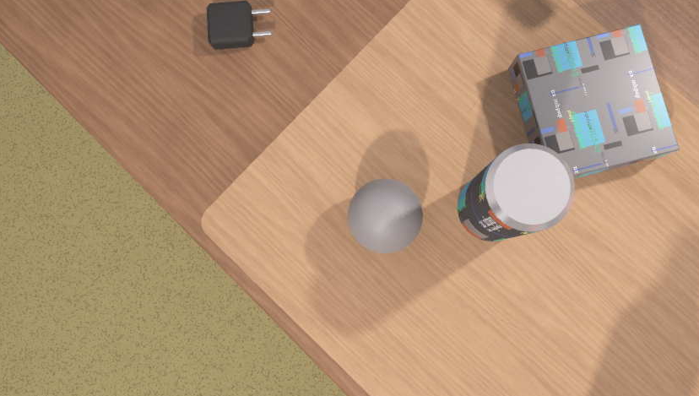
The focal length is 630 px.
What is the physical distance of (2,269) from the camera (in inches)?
53.37

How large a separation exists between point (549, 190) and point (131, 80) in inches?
13.78

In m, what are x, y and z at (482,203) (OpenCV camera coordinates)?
(0.082, 0.003, 0.393)

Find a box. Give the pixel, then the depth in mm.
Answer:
(594, 101), 475 mm

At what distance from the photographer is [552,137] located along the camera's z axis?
0.473 m

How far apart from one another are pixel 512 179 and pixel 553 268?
0.156 m

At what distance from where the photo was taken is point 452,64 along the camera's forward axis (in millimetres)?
519

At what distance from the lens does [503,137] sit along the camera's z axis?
1.676 ft

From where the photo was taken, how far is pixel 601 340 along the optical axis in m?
0.490

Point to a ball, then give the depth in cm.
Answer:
(385, 215), 45.0 cm

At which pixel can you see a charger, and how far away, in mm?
(233, 24), 511 mm

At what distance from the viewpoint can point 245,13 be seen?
512 mm

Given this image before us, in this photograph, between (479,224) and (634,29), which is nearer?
(479,224)

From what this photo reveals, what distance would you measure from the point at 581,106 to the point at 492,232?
0.128 metres

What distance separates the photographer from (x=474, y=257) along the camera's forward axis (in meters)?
0.501

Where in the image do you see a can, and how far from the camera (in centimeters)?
(517, 194), 37.1 centimeters

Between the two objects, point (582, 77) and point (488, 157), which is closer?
point (582, 77)

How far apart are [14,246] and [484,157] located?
119.3cm

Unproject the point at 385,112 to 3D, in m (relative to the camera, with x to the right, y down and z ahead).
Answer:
(0.029, -0.070, 0.517)

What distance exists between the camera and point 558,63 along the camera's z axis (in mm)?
479

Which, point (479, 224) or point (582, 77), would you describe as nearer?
point (479, 224)
